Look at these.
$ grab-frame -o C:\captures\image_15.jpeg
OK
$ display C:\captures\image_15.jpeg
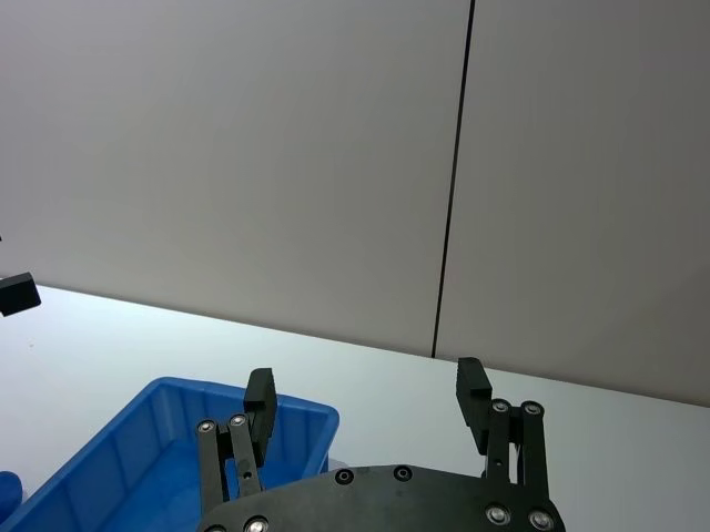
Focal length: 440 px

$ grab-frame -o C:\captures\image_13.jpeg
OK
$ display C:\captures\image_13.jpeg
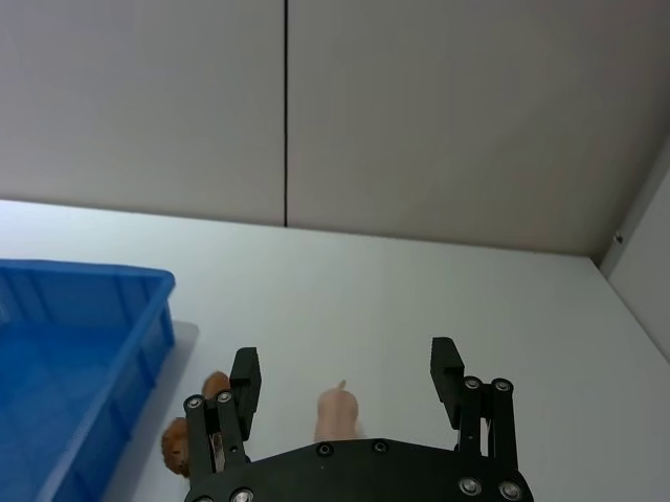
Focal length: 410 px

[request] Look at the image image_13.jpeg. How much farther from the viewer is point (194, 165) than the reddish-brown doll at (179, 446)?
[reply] by 30.6cm
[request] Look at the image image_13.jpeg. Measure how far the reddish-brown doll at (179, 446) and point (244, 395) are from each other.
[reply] It's about 12.0cm.
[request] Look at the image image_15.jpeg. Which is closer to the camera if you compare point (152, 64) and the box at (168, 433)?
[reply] The box at (168, 433), by the look of it.
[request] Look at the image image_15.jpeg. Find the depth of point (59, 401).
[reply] Looks like 47.6cm.
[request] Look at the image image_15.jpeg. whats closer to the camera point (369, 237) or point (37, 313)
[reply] Point (369, 237) is in front.
